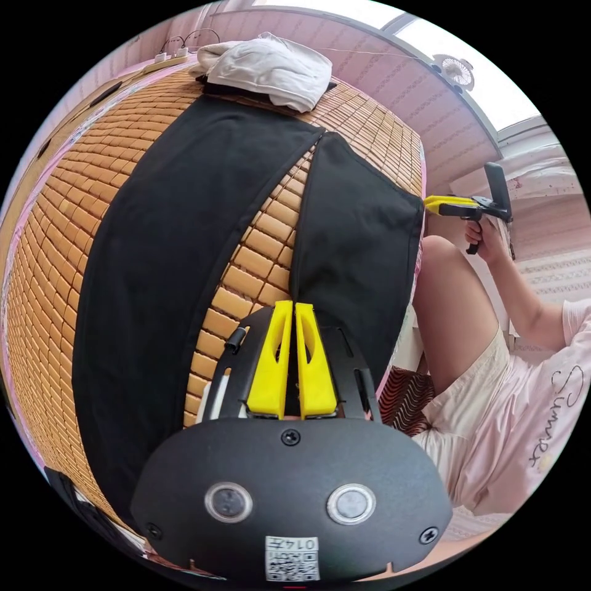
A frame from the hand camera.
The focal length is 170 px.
Comparing the spot at pixel (346, 294) with the spot at pixel (220, 329), the nearer to the camera is the spot at pixel (220, 329).
The spot at pixel (226, 188) is at a depth of 17 centimeters.
Seen from the camera, the spot at pixel (219, 393) lies at a depth of 6 centimeters.
The distance between the lens and the spot at pixel (357, 306) is 23 centimeters.
The camera sees the spot at pixel (284, 283) at a depth of 20 centimeters.
From where the picture was taken, the spot at pixel (327, 304) is about 21 centimeters away.
The estimated distance from the spot at pixel (284, 283) to the spot at pixel (357, 306) is 10 centimeters.
